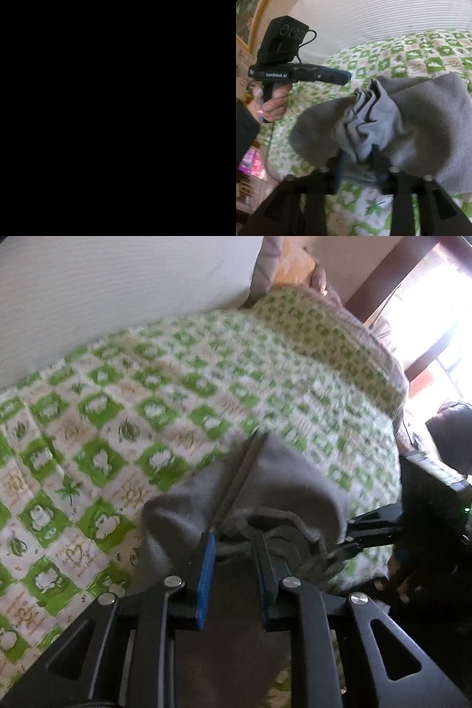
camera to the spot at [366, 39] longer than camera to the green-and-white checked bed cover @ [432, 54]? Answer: yes
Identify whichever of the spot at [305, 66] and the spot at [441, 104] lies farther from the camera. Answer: the spot at [305, 66]
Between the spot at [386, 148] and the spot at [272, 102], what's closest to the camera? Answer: the spot at [386, 148]
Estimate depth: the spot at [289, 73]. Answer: around 134 mm
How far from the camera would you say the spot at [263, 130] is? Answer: around 425 mm
